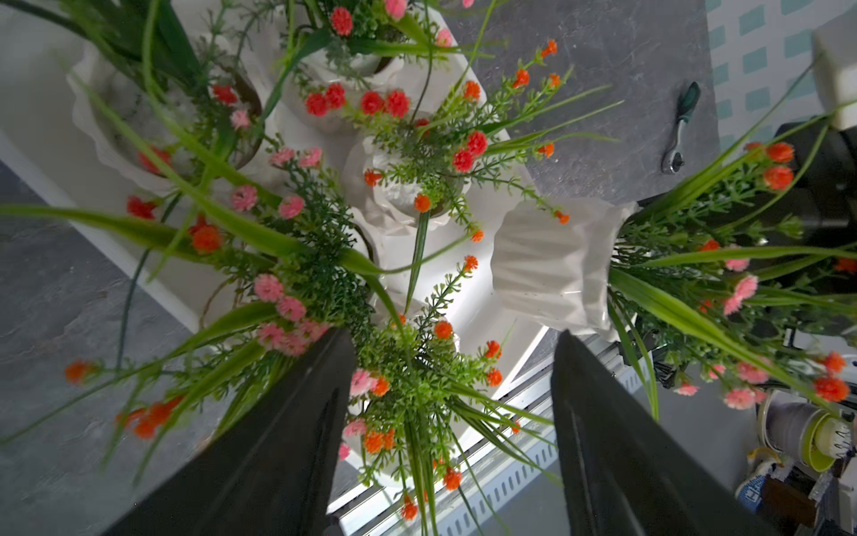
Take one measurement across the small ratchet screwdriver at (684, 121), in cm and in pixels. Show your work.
Real span ≈ 16.8 cm
Edge pixels: (670, 173), (696, 82)
Apparent span = √((696 − 670)² + (173 − 82)²) = 95 px
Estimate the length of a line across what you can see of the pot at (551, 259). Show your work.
Real span ≈ 7.9 cm
Edge pixels: (494, 251), (608, 269)
Apparent span = √((608 − 494)² + (269 − 251)²) = 115 px
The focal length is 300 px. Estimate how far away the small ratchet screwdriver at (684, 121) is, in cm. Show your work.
Depth = focal length × real span / apparent span = 300 × 16.8 / 95 = 53.1 cm
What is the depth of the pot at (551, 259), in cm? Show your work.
Depth = focal length × real span / apparent span = 300 × 7.9 / 115 = 20.6 cm
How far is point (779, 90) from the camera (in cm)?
49.8
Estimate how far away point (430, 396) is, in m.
0.172
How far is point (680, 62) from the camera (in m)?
0.546
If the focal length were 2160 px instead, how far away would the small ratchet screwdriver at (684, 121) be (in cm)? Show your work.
Depth = focal length × real span / apparent span = 2160 × 16.8 / 95 = 382.0 cm
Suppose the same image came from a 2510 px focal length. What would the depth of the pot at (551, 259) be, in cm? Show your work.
Depth = focal length × real span / apparent span = 2510 × 7.9 / 115 = 172.4 cm
